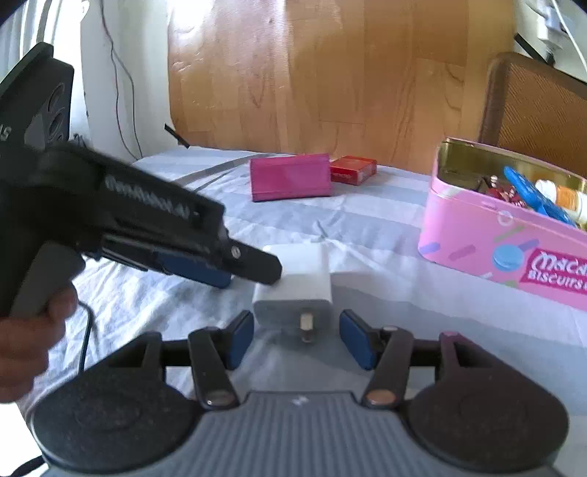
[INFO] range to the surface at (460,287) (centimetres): 19
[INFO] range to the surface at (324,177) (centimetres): 32
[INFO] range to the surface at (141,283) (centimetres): 21
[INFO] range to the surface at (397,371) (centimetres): 7
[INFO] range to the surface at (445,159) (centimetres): 41
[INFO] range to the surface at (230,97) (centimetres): 53
